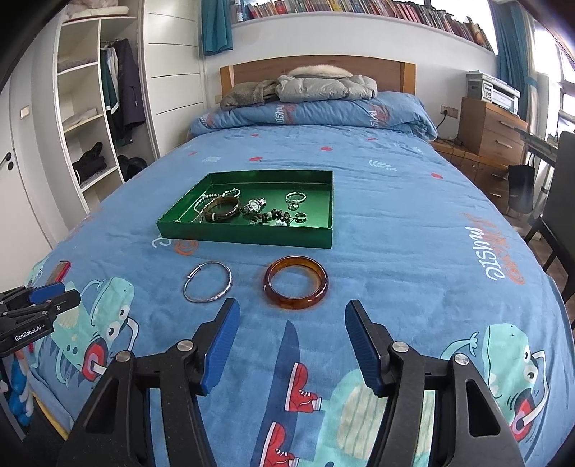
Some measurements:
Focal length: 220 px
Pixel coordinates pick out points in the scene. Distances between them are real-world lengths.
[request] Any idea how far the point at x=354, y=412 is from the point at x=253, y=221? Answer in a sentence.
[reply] The direct distance between the point at x=354, y=412 and the point at x=253, y=221 works out to 305 millimetres.
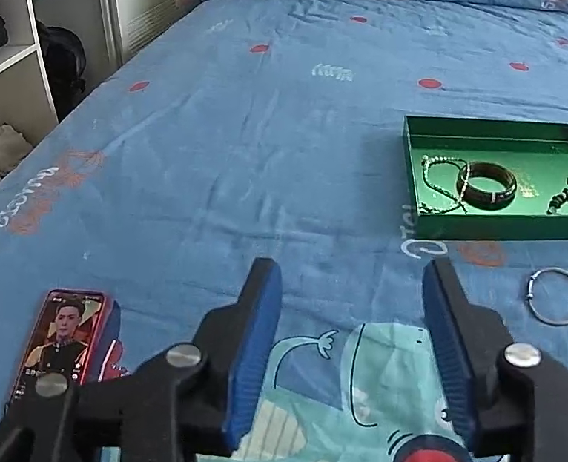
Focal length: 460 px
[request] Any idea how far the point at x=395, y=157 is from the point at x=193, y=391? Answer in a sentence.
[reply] The direct distance between the point at x=395, y=157 and the point at x=193, y=391 works out to 535 millimetres.
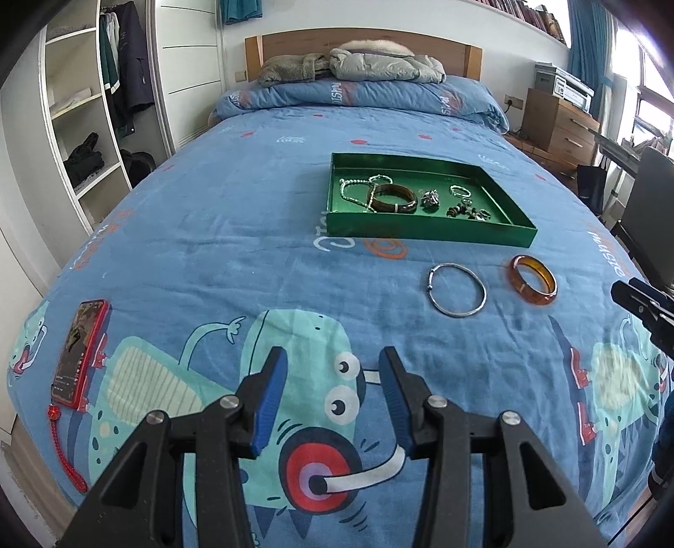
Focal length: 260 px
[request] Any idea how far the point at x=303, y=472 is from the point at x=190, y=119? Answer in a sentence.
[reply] The direct distance between the point at x=303, y=472 and the point at x=190, y=119 works out to 1687 millimetres.
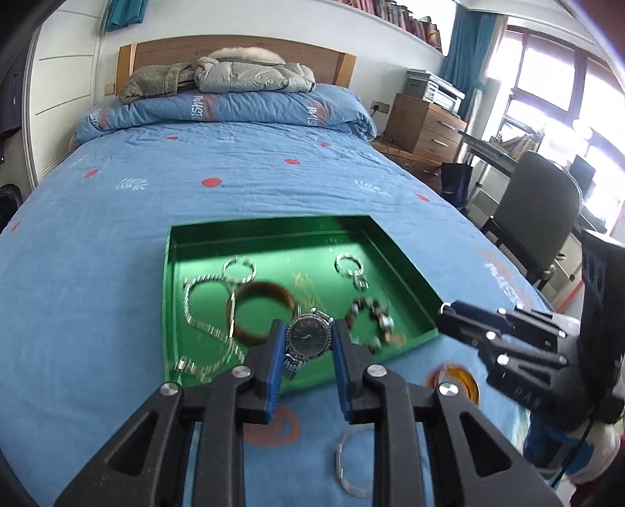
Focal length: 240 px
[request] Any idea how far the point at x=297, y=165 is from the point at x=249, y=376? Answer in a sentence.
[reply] The direct distance between the point at x=297, y=165 and the point at x=249, y=376 works out to 593 millimetres.
